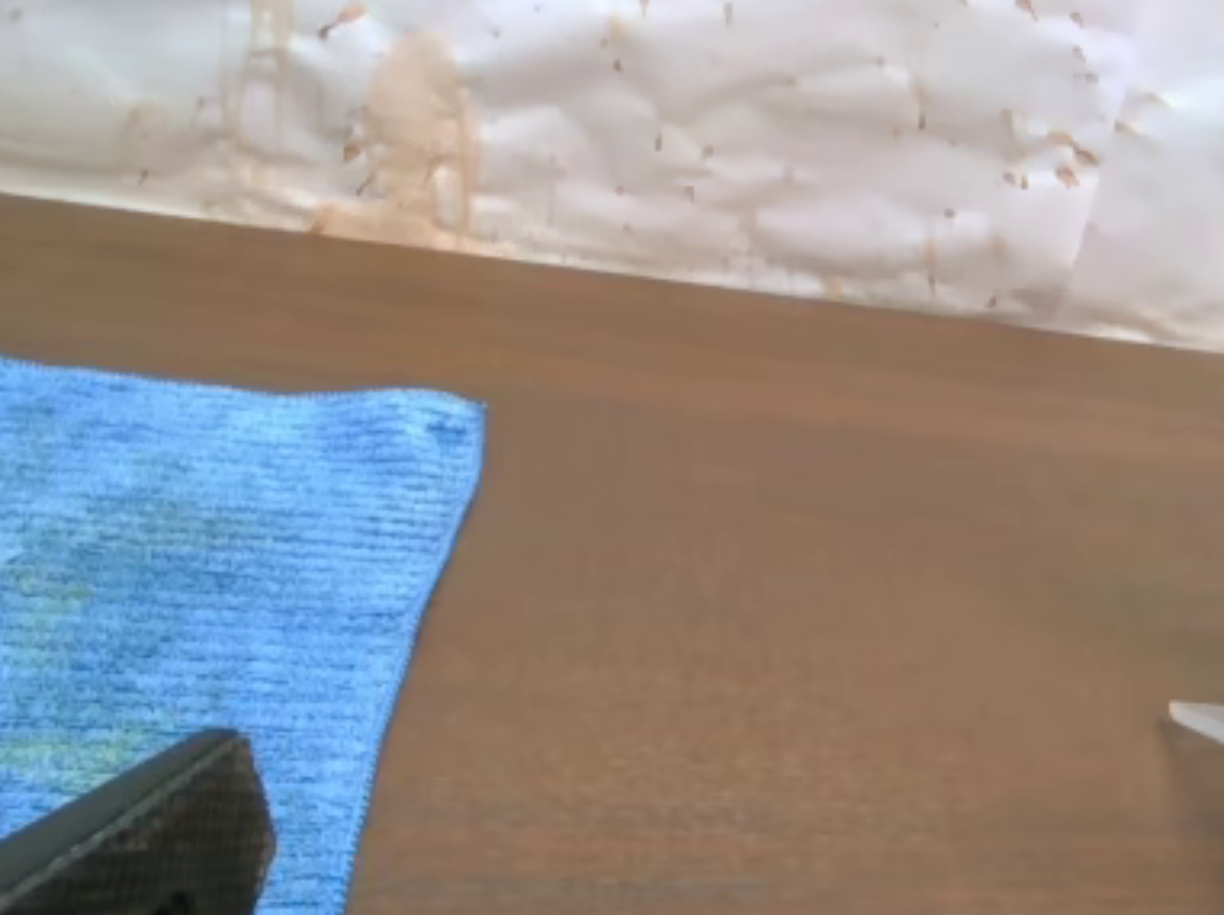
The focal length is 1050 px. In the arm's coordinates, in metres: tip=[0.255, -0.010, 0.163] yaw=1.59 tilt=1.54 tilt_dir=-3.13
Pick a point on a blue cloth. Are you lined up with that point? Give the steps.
Blue cloth: pixel (81, 563)
Going straight down, the gripper lands: below the image
Error right in the image ≈ -0.203 m
Error up in the image ≈ 0.191 m
Image right, in the arm's axes = (cos(yaw), sin(yaw)) = (cos(1.59), sin(1.59)) = (-0.019, 1.000)
Image up, in the arm's axes = (-sin(yaw), cos(yaw)) = (-1.000, -0.019)
Move = error right × image right + error up × image up = -0.203 × (-0.019, 1.000) + 0.191 × (-1.000, -0.019) = (-0.187, -0.207) m
Goal = tip + move = (0.255, -0.010) + (-0.187, -0.207) = (0.068, -0.217) m
Length of the move = √((-0.187)² + (-0.207)²) = 0.279 m
Lined up (within 0.02 m)? 0.279 ≥ 0.02, so no
